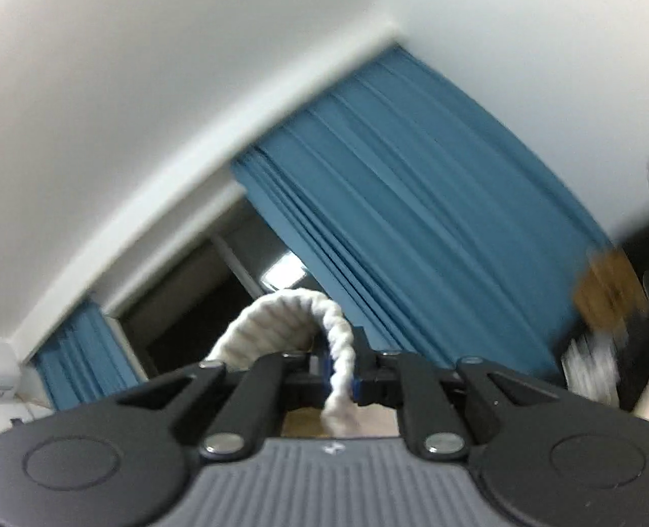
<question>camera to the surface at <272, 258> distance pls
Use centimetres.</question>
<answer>207.9 centimetres.</answer>
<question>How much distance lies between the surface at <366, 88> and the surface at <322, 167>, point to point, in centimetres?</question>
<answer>52.3 centimetres.</answer>
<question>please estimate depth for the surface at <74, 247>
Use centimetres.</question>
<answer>179.4 centimetres.</answer>
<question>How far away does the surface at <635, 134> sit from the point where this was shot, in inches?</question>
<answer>41.7 inches.</answer>
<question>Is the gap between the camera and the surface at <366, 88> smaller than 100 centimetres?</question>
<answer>No.</answer>
